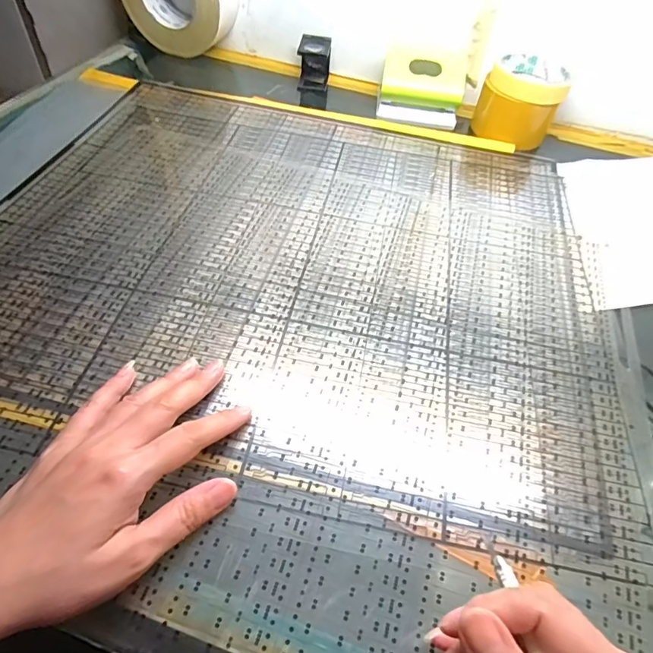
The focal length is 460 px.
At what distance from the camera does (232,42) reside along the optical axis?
65.7 cm

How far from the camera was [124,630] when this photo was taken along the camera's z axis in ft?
0.74

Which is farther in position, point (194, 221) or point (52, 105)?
point (52, 105)

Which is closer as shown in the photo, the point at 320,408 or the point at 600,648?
the point at 600,648

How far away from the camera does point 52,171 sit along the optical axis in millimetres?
452

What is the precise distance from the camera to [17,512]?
22.4 cm

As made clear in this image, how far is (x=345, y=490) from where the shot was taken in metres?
0.27

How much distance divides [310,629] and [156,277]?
266 millimetres

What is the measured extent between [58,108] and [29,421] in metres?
0.41

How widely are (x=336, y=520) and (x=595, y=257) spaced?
345 millimetres

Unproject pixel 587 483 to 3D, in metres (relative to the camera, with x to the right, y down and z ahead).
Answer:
(0.162, 0.097, 0.284)

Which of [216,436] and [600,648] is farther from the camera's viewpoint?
[216,436]

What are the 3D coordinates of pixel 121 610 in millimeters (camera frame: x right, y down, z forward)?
(-102, 142, 229)

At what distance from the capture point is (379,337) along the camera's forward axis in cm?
34.5

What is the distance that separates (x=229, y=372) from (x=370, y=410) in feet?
0.32

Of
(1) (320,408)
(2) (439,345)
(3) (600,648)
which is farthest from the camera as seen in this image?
(2) (439,345)

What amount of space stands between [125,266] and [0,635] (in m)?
0.25

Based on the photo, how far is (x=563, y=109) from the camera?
1.955 feet

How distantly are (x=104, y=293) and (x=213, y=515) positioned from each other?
0.19m

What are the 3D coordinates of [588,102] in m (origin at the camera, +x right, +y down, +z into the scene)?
(0.335, -0.286, 0.587)

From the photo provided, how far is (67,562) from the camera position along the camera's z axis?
207mm

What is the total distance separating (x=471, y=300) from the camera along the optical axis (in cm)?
37.9

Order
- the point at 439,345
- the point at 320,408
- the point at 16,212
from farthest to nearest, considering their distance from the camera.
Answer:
the point at 16,212, the point at 439,345, the point at 320,408
